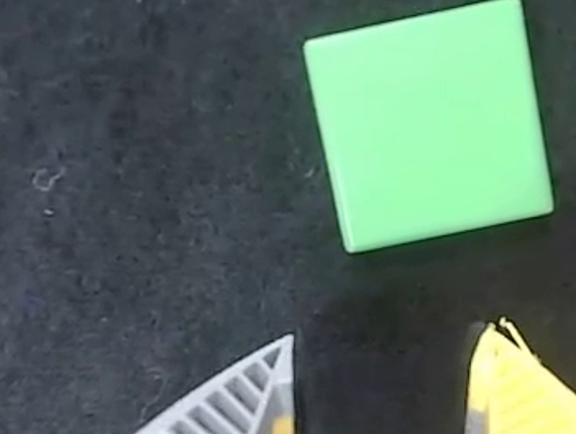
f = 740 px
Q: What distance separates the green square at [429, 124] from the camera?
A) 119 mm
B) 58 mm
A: A
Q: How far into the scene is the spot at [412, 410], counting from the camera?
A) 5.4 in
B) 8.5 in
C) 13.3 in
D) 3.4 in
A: A
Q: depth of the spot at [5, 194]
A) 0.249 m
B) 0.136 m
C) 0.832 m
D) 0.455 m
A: B
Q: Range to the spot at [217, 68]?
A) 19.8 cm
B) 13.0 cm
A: B
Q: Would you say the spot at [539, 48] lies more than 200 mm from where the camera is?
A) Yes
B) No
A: B
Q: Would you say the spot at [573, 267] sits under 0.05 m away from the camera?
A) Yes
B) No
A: B
